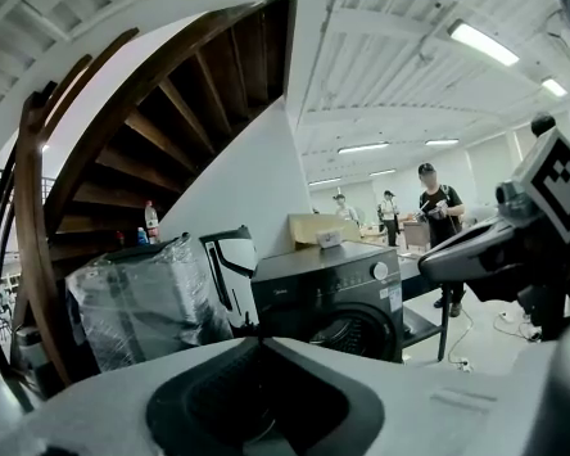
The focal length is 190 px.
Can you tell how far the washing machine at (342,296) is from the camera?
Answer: 698 mm.
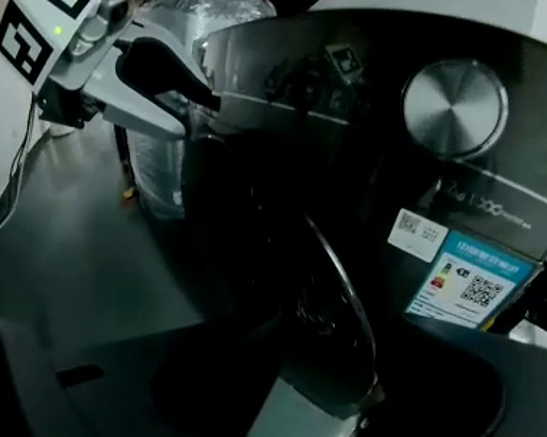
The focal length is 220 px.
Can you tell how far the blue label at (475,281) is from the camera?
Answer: 113 mm.
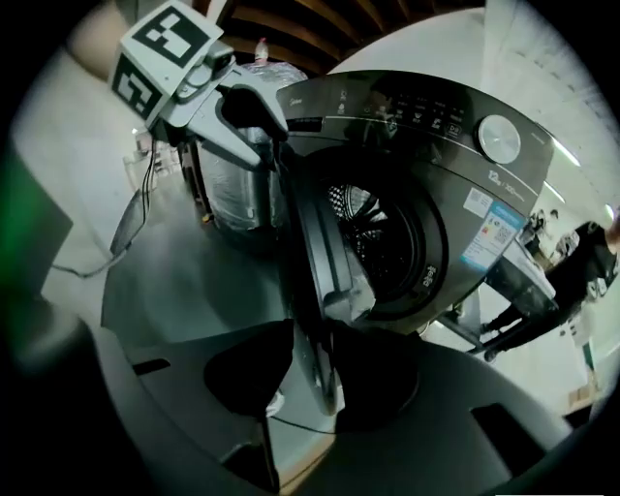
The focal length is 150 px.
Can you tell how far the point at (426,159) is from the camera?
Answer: 159 mm.
